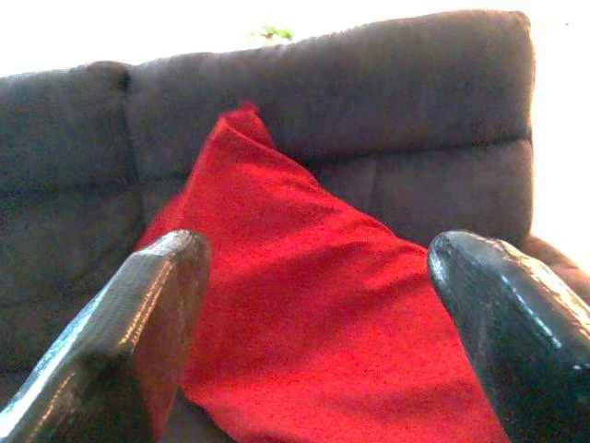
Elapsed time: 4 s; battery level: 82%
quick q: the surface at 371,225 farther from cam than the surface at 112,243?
No

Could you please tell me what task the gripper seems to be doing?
Reaching to grasp a pillow

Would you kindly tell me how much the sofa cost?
I can't tell from the photo.

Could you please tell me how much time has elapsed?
4 s

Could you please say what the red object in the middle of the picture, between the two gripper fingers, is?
A red pillow

